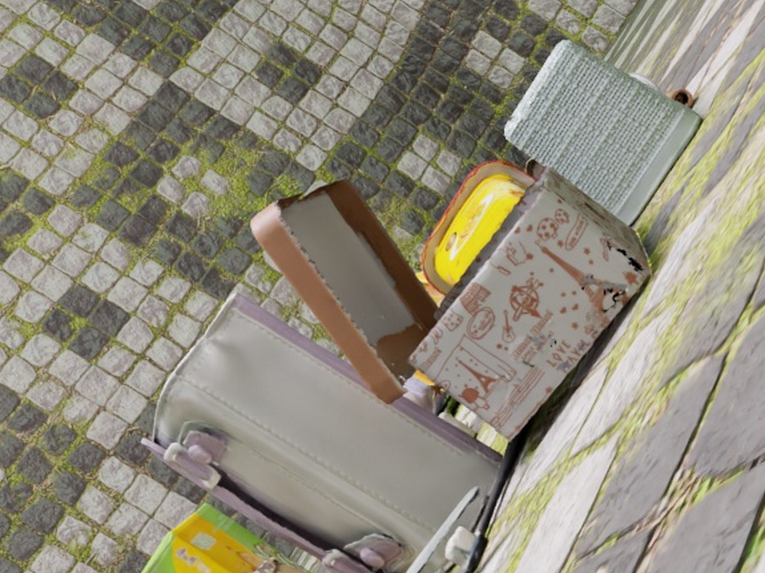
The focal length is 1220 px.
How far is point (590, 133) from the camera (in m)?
0.824
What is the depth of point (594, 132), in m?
1.006
